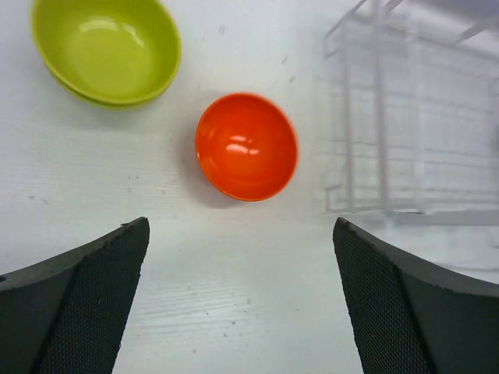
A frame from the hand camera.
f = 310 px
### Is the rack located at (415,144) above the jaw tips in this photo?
Yes.

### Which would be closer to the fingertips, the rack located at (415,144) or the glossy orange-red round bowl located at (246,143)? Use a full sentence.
Between the rack located at (415,144) and the glossy orange-red round bowl located at (246,143), my fingertips are closest to the glossy orange-red round bowl.

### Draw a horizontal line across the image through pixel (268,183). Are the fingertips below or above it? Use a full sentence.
The fingertips appear below pixel (268,183) in the image.

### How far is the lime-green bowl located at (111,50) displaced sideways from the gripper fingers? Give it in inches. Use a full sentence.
To be in line with the lime-green bowl located at (111,50), the fingertips should slide 5.0 in left.

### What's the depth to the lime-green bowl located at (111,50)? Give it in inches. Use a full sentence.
The range from the camera to the lime-green bowl located at (111,50) is 11.4 in.

